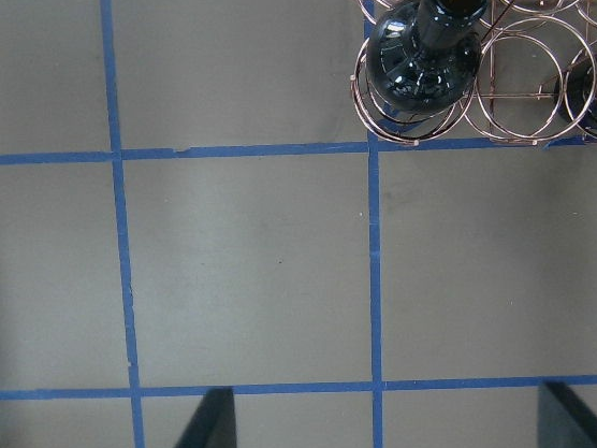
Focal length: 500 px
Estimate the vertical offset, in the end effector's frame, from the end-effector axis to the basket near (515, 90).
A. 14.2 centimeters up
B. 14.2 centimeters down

A. 14.2 centimeters up

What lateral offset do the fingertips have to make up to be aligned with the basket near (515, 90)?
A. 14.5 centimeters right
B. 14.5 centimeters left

A. 14.5 centimeters right

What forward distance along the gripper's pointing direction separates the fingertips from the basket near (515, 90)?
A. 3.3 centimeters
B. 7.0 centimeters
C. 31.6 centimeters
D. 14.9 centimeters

C. 31.6 centimeters

